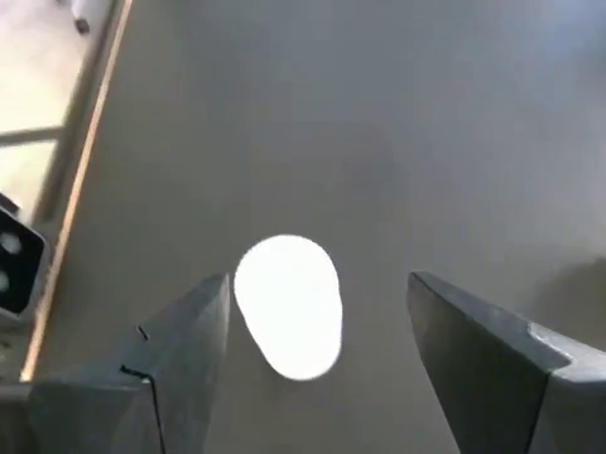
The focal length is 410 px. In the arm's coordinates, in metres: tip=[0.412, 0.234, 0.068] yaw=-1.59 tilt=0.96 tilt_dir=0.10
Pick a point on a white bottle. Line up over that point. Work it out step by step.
White bottle: at (291, 304)
Where the gripper would land: (343, 369)
Error right in the image ≈ -0.012 m
Error up in the image ≈ 0.004 m
Image right, in the arm's axes = (cos(yaw), sin(yaw)) = (cos(-1.59), sin(-1.59)) = (-0.019, -1.000)
Image up, in the arm's axes = (-sin(yaw), cos(yaw)) = (1.000, -0.019)
Move = error right × image right + error up × image up = -0.012 × (-0.019, -1.000) + 0.004 × (1.000, -0.019) = (0.004, 0.012) m
Target = tip + move = (0.412, 0.234) + (0.004, 0.012) = (0.416, 0.246) m
Length of the move = √(0.004² + 0.012²) = 0.013 m
Lined up before moving (within 0.02 m)? 0.013 < 0.02, so yes
